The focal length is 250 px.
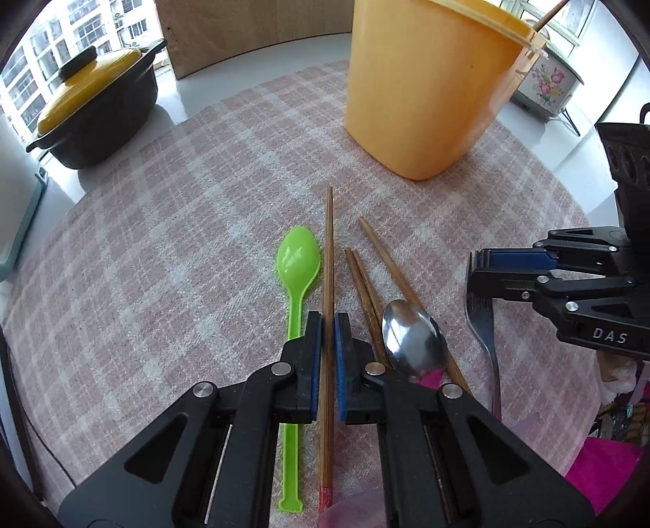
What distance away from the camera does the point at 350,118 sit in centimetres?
17.7

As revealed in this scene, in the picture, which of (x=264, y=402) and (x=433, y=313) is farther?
(x=433, y=313)

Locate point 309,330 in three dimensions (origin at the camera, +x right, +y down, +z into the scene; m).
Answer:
(-0.007, 0.031, 0.103)

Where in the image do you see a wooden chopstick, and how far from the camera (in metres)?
(327,244), 0.145 metres

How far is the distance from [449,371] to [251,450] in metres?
0.12

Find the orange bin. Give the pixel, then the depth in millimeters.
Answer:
(427,89), 105 millimeters

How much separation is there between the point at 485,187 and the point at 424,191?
2.81 inches

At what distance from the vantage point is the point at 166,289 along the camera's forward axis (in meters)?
0.13

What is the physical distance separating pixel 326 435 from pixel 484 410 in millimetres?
85

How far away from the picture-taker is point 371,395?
0.07 metres

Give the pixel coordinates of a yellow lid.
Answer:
(99, 79)

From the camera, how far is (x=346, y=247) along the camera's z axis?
0.15m

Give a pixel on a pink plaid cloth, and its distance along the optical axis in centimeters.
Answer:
(163, 228), 14.6 centimeters

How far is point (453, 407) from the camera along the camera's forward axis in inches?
2.27

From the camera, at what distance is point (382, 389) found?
0.229 ft

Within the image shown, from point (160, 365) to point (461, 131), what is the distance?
23.2 cm

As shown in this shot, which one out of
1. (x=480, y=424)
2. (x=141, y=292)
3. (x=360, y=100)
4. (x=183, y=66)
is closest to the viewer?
(x=480, y=424)

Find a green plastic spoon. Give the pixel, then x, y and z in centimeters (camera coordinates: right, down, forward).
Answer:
[297, 268], at (-1.6, 0.7, 13.7)

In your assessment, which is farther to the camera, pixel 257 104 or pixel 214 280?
pixel 257 104

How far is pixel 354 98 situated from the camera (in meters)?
0.16

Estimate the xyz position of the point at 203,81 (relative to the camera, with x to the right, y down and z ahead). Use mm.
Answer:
(-154, -221, 230)

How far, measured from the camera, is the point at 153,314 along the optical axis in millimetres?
123

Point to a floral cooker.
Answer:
(549, 85)
